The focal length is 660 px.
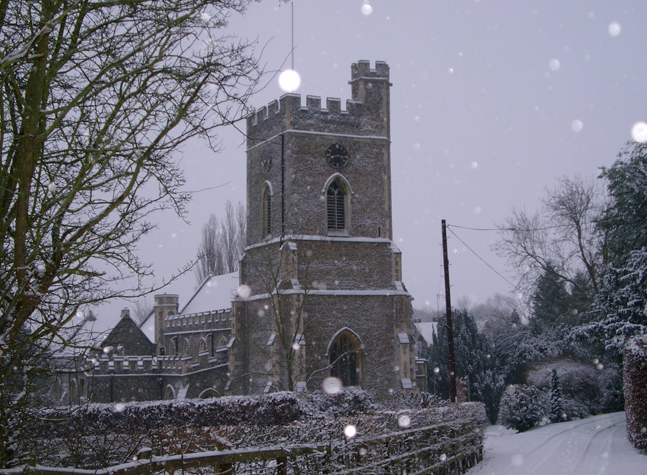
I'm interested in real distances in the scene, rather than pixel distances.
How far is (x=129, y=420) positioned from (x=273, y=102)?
1252 centimetres

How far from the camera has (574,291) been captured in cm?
3620

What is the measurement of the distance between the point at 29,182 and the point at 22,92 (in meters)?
1.05

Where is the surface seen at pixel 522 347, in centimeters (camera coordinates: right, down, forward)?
(1011, 559, 3337)

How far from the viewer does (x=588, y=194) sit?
31230mm

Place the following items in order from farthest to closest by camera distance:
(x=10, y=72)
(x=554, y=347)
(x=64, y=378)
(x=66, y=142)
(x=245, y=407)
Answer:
(x=554, y=347) → (x=64, y=378) → (x=245, y=407) → (x=66, y=142) → (x=10, y=72)

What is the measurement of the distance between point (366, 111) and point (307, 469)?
62.1ft

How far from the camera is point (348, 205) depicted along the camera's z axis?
2382 cm

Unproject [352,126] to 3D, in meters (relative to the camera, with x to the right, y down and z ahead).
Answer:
(1.08, -4.07, 24.26)

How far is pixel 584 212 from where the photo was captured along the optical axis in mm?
30903

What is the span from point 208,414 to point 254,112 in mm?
14099

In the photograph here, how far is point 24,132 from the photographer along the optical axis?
14.3ft

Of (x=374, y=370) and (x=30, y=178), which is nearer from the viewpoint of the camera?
(x=30, y=178)

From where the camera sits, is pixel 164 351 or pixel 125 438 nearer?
pixel 125 438

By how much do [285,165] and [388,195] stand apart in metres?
3.97

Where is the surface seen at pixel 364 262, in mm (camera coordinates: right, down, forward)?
(1452, 909, 23669)

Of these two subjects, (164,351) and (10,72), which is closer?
(10,72)

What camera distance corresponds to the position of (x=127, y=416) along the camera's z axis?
58.1 feet

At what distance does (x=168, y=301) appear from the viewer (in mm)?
38540

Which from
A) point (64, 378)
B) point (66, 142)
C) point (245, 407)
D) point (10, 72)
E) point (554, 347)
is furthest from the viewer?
point (554, 347)

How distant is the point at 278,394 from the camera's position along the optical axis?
17677 mm

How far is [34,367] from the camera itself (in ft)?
14.2

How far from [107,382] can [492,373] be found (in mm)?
18420
